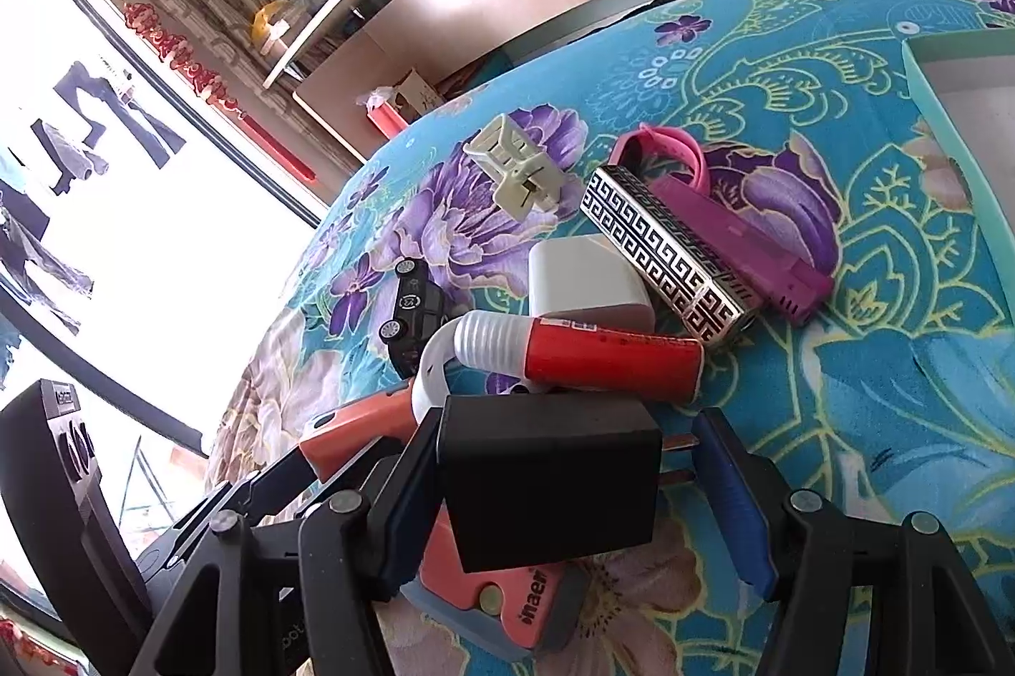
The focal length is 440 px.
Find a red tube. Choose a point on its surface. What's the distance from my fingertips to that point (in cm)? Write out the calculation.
Where the fingertips would meet: at (574, 423), depth ≈ 12.9 cm
Red tube: at (570, 354), depth ≈ 12.4 cm
Forward = object depth - fingertip depth = 12.4 - 12.9 = -0.5 cm
Right of the fingertips ≈ -0.1 cm
Down from the fingertips ≈ -2.2 cm
Distance = √(forward² + right² + down²) = √((-0.5)² + (-0.1)² + (-2.2)²) = 2.3 cm
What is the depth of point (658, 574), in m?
0.10
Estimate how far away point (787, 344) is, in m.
0.12
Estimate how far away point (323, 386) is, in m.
0.26
